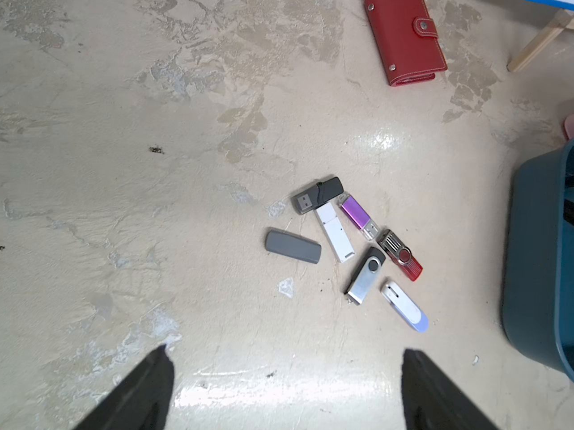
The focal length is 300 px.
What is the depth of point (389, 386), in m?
0.295
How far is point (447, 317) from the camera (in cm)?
32.5
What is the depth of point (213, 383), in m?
0.252
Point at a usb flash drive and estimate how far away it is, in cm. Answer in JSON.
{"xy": [353, 208], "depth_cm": 30.8}
